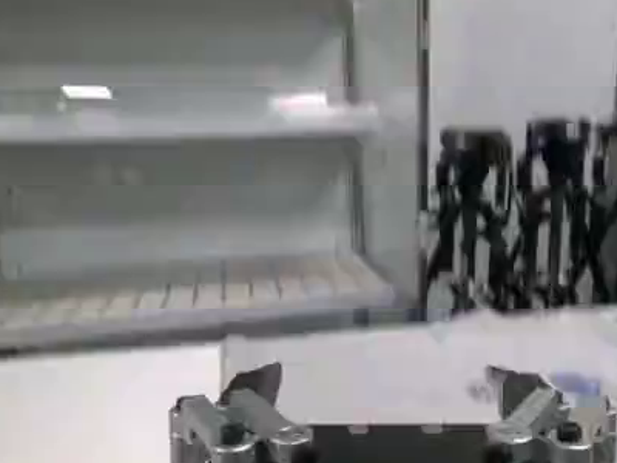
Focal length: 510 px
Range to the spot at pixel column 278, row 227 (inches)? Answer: Approximately 55.7 inches.
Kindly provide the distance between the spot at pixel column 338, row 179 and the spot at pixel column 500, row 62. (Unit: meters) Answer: Approximately 0.757 meters.
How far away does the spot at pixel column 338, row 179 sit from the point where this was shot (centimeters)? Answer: Approximately 141.6 centimeters.
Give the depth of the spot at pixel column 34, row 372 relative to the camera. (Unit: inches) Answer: Approximately 25.1 inches.
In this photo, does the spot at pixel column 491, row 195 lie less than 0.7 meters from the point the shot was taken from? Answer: No.
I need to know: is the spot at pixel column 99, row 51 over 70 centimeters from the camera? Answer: Yes.
